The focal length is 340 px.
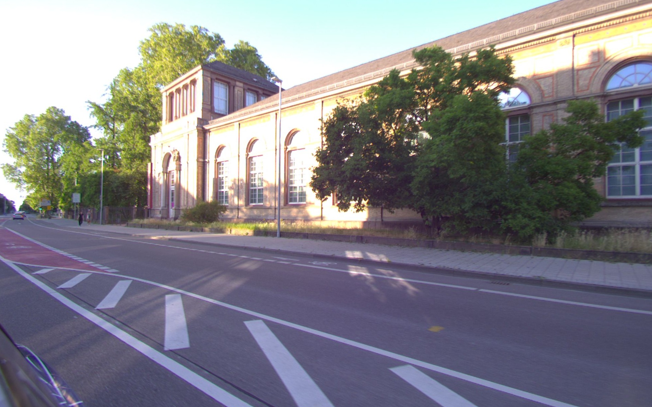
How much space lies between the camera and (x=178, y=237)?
2107 centimetres

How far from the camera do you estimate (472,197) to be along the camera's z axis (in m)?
12.6

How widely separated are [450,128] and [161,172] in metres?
36.0

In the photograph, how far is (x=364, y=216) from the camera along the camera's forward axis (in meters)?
22.4

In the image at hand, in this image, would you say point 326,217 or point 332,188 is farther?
point 326,217

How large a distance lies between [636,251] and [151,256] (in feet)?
49.8

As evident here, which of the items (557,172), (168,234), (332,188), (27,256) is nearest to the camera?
(27,256)

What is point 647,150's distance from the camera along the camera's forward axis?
14.5 metres

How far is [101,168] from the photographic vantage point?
4332 centimetres

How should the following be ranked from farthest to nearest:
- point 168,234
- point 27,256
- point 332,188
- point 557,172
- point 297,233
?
1. point 168,234
2. point 297,233
3. point 332,188
4. point 557,172
5. point 27,256

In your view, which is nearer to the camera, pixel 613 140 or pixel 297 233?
pixel 613 140

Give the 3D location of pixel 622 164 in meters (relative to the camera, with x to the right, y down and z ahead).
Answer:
(12.67, -1.61, 14.86)

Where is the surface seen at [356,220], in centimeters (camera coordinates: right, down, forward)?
(200, 111, 2273)

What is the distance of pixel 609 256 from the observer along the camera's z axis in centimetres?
1028

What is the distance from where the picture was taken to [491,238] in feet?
47.7

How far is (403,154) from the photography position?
1587 cm

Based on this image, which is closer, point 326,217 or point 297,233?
point 297,233

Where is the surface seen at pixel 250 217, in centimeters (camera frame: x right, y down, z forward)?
(-654, 123, 2954)

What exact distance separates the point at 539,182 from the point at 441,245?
4.01m

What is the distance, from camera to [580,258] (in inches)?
420

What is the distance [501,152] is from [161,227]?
25794mm

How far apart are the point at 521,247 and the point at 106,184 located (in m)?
45.9

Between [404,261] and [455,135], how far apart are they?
424 cm
